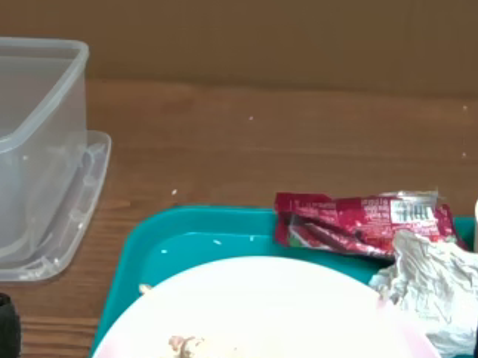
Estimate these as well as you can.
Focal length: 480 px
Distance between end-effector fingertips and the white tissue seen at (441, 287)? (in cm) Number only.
22.0

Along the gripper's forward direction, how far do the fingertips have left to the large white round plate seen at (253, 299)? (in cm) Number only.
15.3

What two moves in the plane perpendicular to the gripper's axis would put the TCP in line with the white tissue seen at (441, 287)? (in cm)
11.2 to the right and 12.2 down

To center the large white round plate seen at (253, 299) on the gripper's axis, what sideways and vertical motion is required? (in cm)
0.2 to the right and 13.8 down

